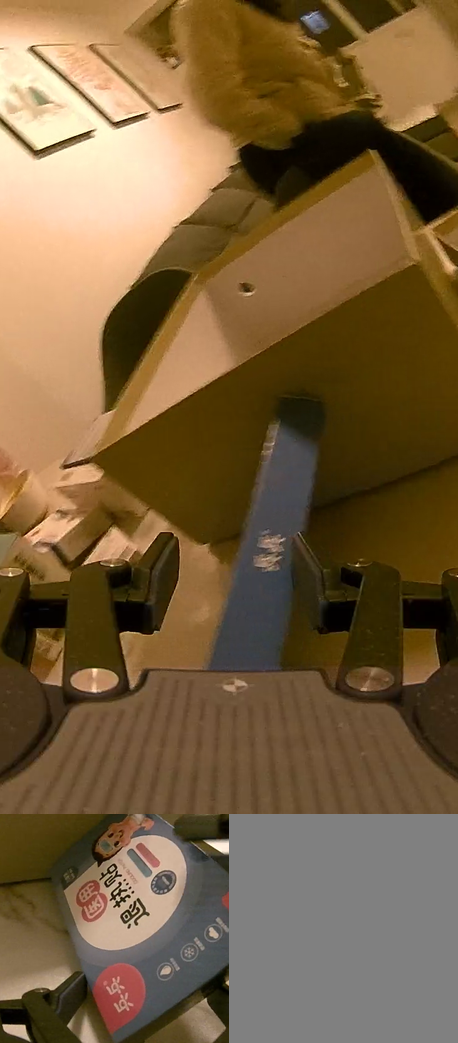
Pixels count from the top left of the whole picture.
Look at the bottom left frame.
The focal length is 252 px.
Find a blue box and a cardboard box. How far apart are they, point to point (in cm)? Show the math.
Blue box: at (163, 914), depth ≈ 13.8 cm
Cardboard box: at (65, 820), depth ≈ 19.8 cm
Difference across the image ≈ 11.7 cm
Depth difference = 19.8 − 13.8 = 6.0 cm
Total distance = √(difference across the image² + depth difference²) = √(11.7² + 6.0²) = 13.1 cm
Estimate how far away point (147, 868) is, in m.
0.157
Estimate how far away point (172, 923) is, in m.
0.133
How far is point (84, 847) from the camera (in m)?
0.200
